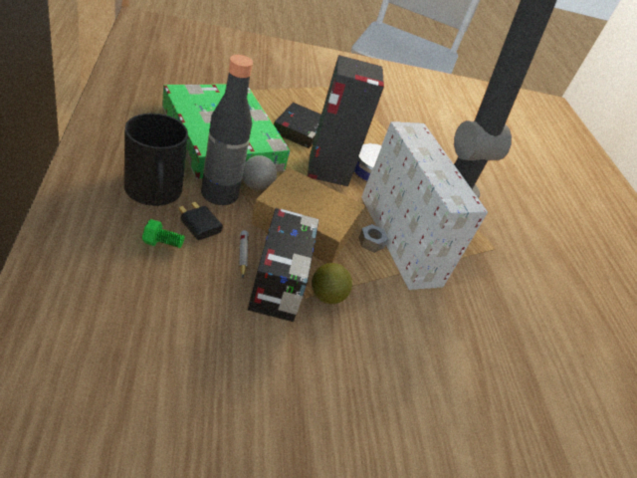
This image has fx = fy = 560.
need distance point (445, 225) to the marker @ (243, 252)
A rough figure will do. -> 11 inches
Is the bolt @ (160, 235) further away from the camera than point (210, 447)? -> yes
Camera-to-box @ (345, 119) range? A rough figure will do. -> 35 inches
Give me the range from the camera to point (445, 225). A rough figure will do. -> 30 inches
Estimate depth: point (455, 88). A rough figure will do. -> 55 inches
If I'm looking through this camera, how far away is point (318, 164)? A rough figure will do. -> 38 inches
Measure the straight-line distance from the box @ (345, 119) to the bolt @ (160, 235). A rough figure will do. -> 14 inches
